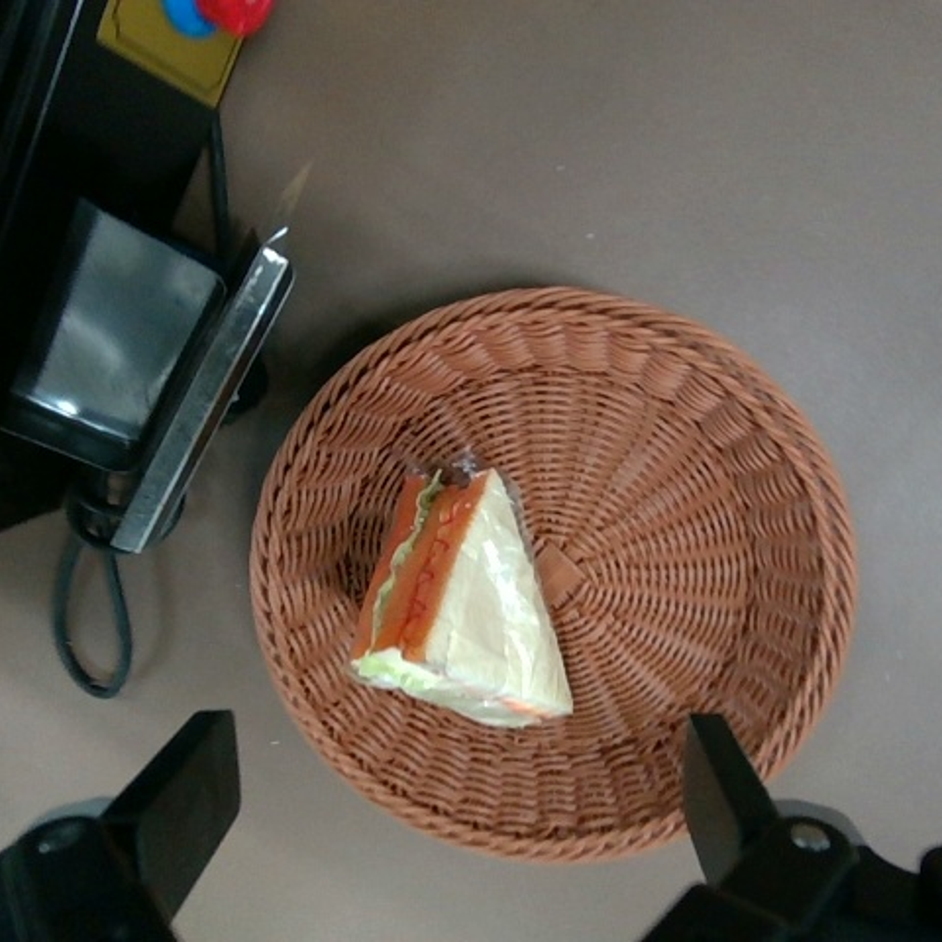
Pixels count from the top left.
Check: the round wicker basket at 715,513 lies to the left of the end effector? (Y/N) N
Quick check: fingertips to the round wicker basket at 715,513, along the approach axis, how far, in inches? 9
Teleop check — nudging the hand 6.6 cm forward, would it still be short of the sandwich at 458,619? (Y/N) Y
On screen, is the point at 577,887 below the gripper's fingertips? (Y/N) Y
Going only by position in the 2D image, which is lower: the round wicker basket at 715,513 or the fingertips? the fingertips
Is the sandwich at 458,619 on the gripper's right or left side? left
